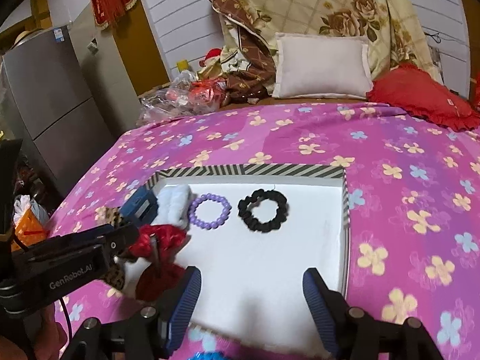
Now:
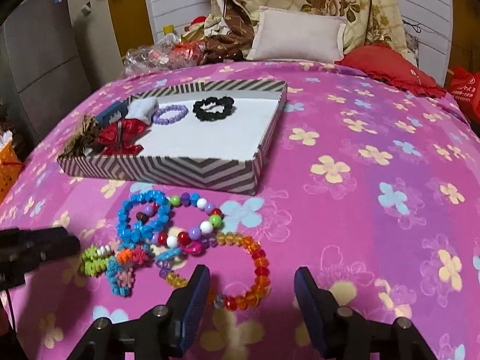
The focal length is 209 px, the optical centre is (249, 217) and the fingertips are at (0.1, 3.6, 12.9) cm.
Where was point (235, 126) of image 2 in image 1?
[295, 242]
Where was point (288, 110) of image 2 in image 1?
[348, 207]
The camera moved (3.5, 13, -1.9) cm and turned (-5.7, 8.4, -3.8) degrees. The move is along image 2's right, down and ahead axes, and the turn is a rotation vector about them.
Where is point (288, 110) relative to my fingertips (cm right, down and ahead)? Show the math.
In image 1: (348, 207)
Lens distortion: too large to triangulate
Depth by eye ≈ 28.4 cm
Right of the camera ≈ 5.8 cm
Down from the camera ≈ -16.2 cm
From the fingertips = (right, down, depth) - fingertips = (5.8, -16.2, 28.4) - (0.1, 3.6, 12.9) = (5.7, -19.8, 15.5) cm
If I closed now, would that point be between the fingertips? no
